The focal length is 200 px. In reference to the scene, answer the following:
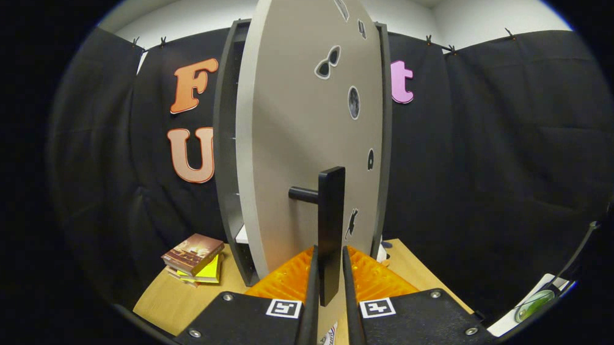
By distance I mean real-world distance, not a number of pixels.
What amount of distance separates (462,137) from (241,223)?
3.762 ft

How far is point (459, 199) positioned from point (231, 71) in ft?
4.060

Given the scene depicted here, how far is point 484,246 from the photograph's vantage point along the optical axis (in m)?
0.666

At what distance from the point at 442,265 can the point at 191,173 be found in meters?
1.592

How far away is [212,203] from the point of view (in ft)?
2.882

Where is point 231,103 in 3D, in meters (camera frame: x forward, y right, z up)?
(0.416, -0.179, 0.179)

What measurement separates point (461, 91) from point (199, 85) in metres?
1.369

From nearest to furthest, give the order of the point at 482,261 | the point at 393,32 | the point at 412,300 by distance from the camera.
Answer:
the point at 412,300 → the point at 482,261 → the point at 393,32

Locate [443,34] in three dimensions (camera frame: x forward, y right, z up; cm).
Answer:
(81.2, 91.6, 112.4)

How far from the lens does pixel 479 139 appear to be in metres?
0.727

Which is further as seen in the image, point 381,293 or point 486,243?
point 486,243

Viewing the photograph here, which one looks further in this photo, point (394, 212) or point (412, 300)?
point (394, 212)

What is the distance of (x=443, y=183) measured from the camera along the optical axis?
950 mm

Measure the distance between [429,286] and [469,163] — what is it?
0.748 m

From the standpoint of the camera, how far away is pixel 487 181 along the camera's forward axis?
0.695m

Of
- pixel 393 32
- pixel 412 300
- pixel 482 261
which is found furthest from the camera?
pixel 393 32

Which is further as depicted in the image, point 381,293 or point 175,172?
point 175,172

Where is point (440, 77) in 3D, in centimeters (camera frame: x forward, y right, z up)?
(83.0, 74.1, 62.8)

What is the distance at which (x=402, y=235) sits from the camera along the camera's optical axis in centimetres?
101.6

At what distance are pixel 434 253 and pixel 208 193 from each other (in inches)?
54.97

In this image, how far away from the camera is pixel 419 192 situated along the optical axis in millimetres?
963

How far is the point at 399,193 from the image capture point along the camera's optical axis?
3.176 ft

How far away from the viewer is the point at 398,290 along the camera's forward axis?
0.078 metres
